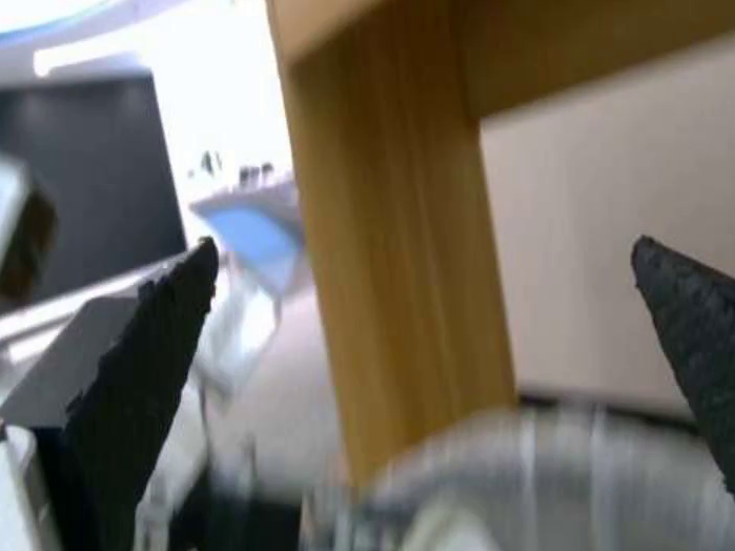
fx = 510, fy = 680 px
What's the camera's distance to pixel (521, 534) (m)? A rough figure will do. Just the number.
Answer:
0.22
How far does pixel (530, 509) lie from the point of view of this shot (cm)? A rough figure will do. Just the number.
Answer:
22
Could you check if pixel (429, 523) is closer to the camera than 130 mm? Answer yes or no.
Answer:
No
